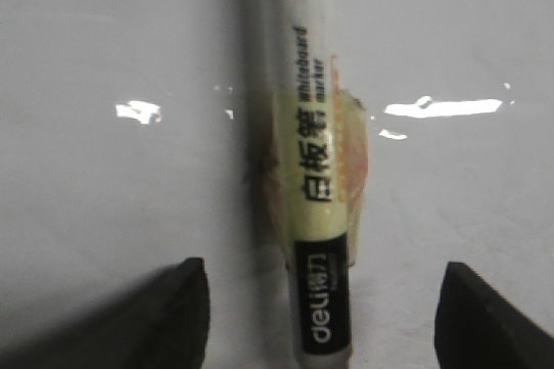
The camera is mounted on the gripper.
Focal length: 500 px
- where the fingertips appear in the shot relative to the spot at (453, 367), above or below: above
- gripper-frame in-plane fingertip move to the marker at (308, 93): 0.004 meters to the left, then 0.045 meters up
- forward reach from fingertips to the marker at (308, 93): 0.010 meters
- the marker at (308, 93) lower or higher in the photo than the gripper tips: higher
